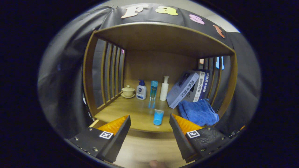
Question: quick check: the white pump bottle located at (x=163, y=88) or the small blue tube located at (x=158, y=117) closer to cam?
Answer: the small blue tube

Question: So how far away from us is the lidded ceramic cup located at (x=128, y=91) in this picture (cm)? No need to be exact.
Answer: about 45 cm

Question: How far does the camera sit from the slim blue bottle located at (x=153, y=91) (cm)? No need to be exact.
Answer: about 47 cm

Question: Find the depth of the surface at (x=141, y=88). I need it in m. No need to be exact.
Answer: about 0.45 m

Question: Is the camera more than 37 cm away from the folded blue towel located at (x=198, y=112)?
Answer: no

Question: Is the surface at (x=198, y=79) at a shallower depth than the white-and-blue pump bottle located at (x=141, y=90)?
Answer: yes

